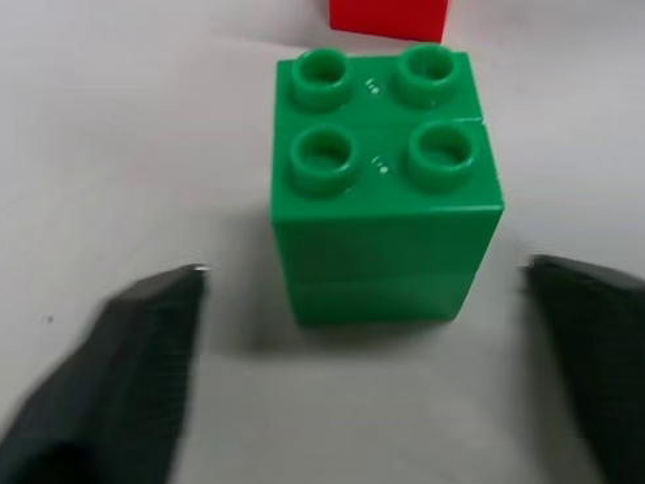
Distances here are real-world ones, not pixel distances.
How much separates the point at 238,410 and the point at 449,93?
6.2 centimetres

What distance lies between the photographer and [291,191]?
0.073 meters

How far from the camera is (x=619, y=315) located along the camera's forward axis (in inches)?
2.89

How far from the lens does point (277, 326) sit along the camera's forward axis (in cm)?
9.3

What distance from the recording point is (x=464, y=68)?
8.6 cm

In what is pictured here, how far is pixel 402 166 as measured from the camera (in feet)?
0.245

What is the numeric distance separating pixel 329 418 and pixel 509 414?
2.9cm

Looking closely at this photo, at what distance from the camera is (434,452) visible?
0.263 feet

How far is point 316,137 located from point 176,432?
5.0 cm

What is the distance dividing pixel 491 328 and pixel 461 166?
0.116 ft

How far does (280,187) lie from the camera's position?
74 mm

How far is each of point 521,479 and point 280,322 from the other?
1.84 inches

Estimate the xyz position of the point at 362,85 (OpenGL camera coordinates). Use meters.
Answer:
(0.007, 0.026, -0.085)

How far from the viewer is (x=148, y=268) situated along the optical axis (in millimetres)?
100

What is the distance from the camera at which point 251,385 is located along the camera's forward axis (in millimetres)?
87

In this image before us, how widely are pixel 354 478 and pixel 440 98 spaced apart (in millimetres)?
61

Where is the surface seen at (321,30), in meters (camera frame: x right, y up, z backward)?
(0.000, 0.055, -0.134)

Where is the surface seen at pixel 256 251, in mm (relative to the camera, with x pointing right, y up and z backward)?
(-13, -2, -101)
